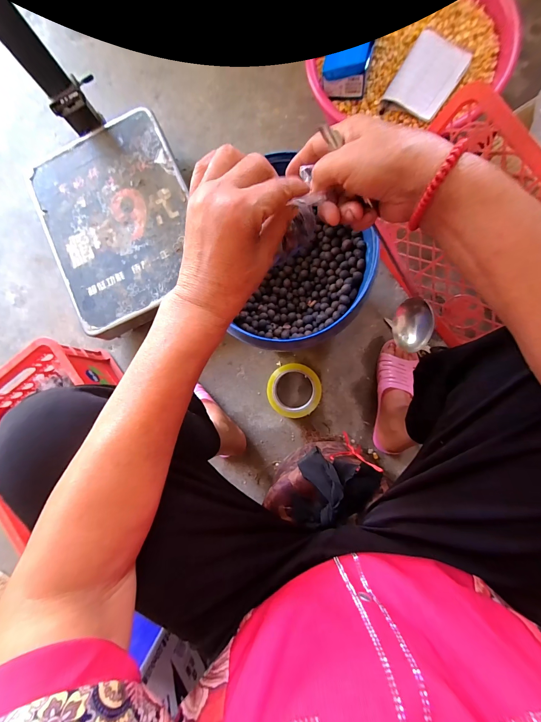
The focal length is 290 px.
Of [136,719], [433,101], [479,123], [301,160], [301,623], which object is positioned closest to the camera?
[136,719]

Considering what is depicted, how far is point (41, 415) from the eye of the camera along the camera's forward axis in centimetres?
21.7

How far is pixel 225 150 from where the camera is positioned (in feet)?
0.659

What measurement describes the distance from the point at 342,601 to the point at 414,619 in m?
0.047

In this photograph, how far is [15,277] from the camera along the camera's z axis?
715 mm

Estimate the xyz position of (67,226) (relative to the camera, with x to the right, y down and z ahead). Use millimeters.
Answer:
(-425, -282, 598)

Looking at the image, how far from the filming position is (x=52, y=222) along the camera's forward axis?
0.604 metres

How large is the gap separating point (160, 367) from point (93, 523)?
0.337 feet

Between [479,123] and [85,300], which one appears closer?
[479,123]

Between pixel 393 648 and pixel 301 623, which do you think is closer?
pixel 393 648

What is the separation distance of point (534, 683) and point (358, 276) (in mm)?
398

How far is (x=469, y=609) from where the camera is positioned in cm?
18.5

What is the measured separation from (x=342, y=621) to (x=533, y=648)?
106mm

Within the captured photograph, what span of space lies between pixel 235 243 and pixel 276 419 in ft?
1.606

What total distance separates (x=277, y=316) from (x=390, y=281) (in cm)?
30.3

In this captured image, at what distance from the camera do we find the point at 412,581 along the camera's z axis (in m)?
0.214

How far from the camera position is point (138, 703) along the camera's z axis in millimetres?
153

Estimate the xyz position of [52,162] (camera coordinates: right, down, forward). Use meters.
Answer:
(-0.465, -0.424, 0.609)

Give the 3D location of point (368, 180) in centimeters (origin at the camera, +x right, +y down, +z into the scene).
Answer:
(6.6, -12.2, 19.3)

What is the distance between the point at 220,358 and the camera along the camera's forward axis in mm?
658

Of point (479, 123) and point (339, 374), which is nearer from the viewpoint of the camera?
point (479, 123)

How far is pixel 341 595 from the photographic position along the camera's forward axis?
0.209m

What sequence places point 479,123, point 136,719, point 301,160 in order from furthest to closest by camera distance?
point 479,123 > point 301,160 > point 136,719
